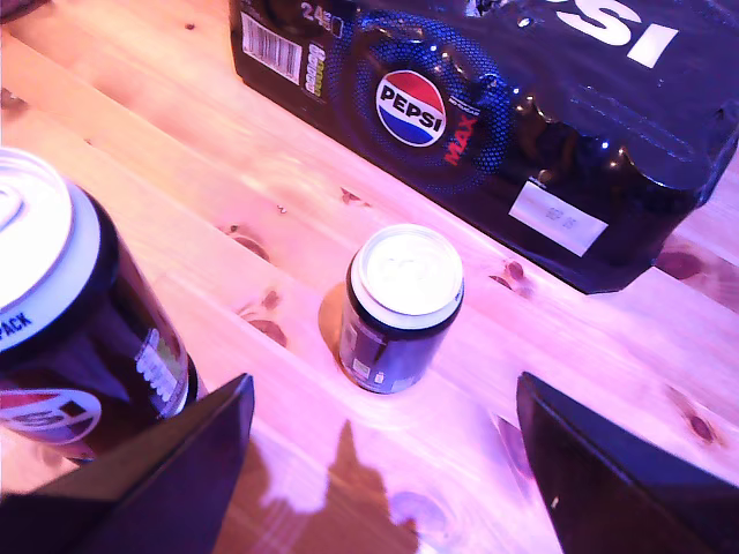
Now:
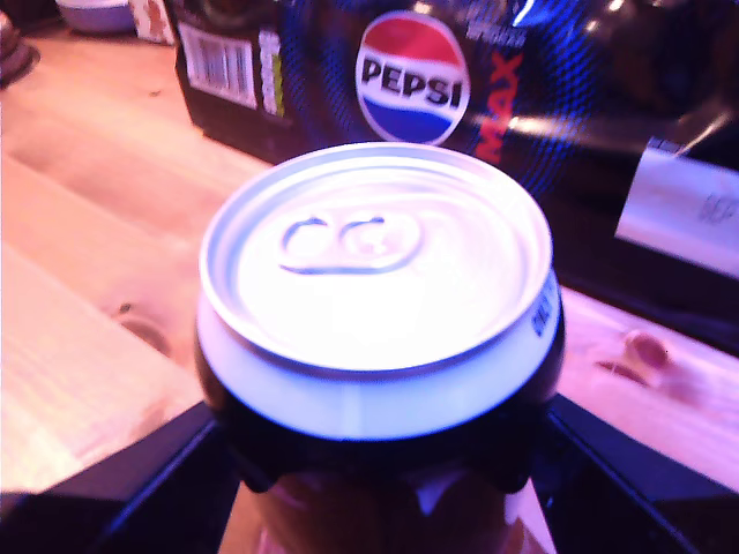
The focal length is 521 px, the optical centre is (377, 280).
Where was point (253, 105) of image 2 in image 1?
[296, 83]
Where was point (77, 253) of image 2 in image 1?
[187, 185]
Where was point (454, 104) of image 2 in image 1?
[435, 129]
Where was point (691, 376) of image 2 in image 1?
[532, 284]
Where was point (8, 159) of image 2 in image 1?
[95, 90]
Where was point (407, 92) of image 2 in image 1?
[408, 113]
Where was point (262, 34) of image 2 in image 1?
[312, 45]
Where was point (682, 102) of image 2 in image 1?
[546, 165]
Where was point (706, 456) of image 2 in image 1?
[528, 322]
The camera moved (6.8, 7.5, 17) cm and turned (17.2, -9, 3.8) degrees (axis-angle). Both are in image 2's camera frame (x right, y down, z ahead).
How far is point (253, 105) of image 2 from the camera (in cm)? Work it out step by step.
Match in image 1: (296, 83)
Lens distortion: small
Corrected for the turn = (296, 83) rotated by (-17.2, 9, -3.8) degrees = (375, 252)
Disparity in y = 252 - 105 = 147 px
Pixels from centre = 252 - 280 = -28 px
Depth = (focal length · move down - pixels from centre · move ahead) / disparity = (521 · 7.5 - (-28) · 17) / 147 = (3907.5 - (-476)) / 147 = 4383.5 / 147 = 29.8 cm
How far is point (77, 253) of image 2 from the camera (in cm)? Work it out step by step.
Match in image 1: (187, 185)
Lens distortion: small
Corrected for the turn = (187, 185) rotated by (-17.2, 9, -3.8) degrees = (276, 353)
Disparity in x = 276 - 77 = 199 px
Pixels from centre = 276 - 377 = -101 px
Depth = (focal length · move right - pixels from centre · move ahead) / disparity = (521 · 6.8 - (-101) · 17) / 199 = (3542.8 - (-1717)) / 199 = 5259.8 / 199 = 26.4 cm
